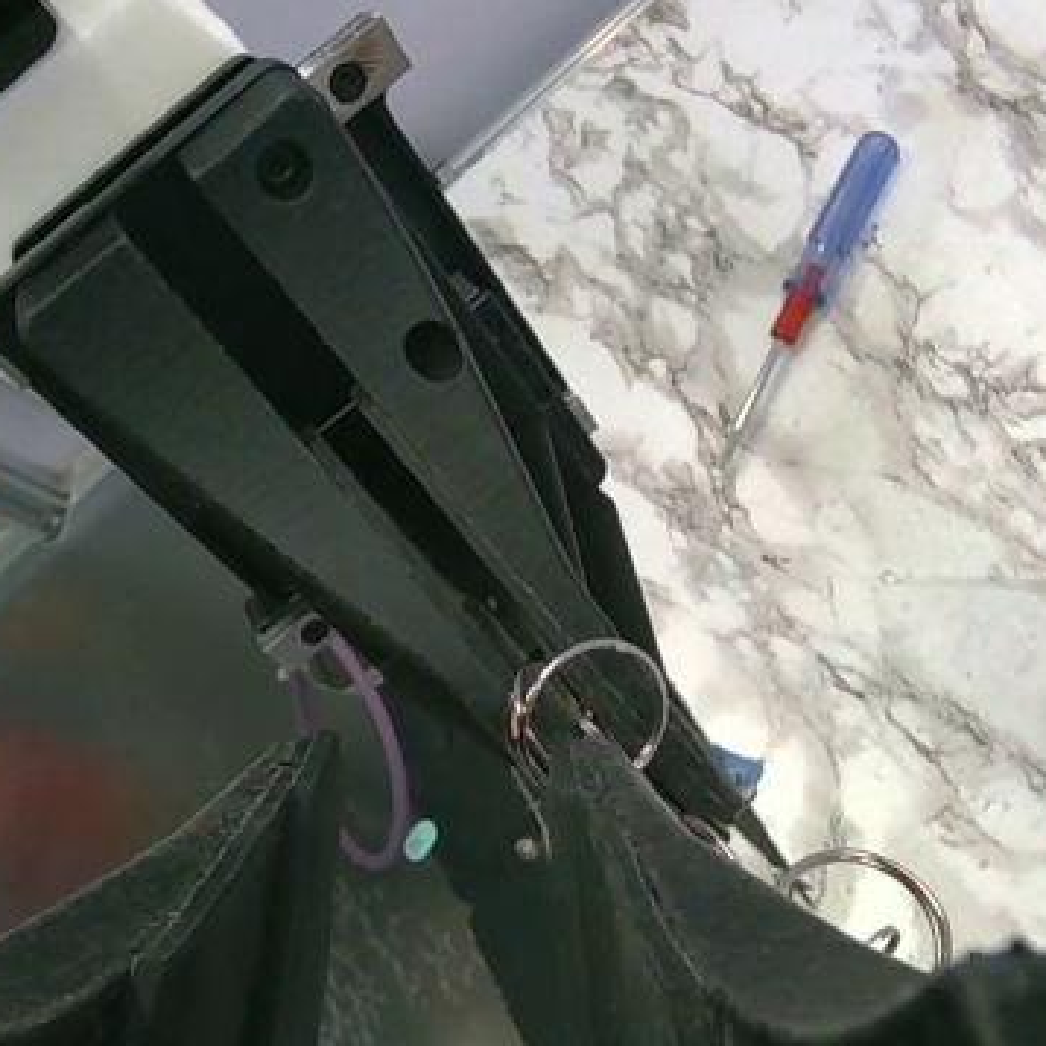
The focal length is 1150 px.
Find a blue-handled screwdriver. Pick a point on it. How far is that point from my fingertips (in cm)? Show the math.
Where the fingertips would meet: pixel (440, 760), depth: about 14.9 cm
Blue-handled screwdriver: pixel (842, 223), depth: about 58.4 cm
Ahead = object depth - fingertip depth = 58.4 - 14.9 = 43.5 cm
Right of the fingertips: about 18.9 cm
Down from the fingertips: about -21.8 cm
Straight-line distance = sqrt(ahead^2 + right^2 + down^2) = sqrt(43.5^2 + 18.9^2 + (-21.8)^2) = 52.2 cm
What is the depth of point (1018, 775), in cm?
48.0
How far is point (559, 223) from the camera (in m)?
0.705
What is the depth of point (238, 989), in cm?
9.7
